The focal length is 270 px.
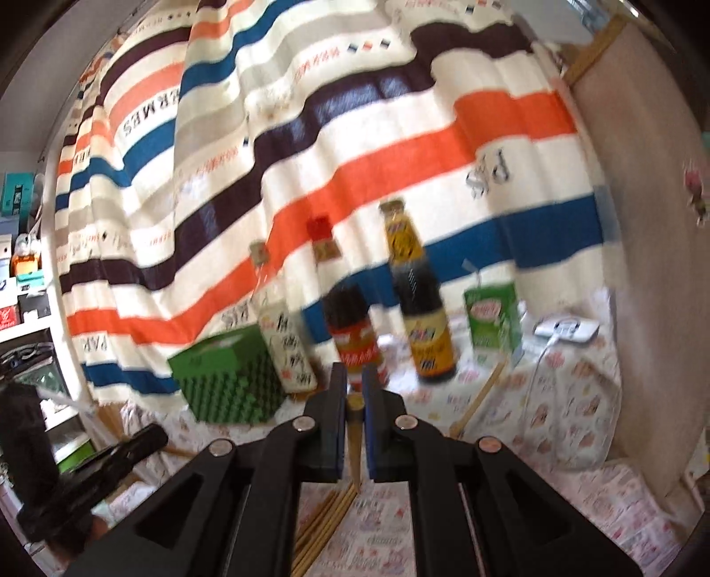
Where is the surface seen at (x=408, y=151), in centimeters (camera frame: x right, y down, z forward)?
(7.2, -19.5, 31.4)

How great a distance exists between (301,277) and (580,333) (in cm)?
40.8

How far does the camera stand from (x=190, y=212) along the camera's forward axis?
0.37 metres

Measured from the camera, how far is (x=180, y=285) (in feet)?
1.37

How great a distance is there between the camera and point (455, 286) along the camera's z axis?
1.193 feet

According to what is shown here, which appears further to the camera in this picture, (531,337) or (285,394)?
(285,394)

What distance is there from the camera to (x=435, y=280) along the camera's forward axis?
0.32m

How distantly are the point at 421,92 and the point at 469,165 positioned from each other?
12.8cm

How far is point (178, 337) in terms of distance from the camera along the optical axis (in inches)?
18.07

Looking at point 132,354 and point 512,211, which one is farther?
point 132,354

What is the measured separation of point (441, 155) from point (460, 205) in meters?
0.07

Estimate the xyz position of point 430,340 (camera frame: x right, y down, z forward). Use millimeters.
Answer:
(96, 50, 325)

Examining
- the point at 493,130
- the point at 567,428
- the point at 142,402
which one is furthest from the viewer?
the point at 142,402

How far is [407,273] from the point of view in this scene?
32.0cm

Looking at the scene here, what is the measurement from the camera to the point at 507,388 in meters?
0.30

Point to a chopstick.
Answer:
(355, 426)

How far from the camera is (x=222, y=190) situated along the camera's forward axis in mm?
398

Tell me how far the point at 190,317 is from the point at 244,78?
0.45 m
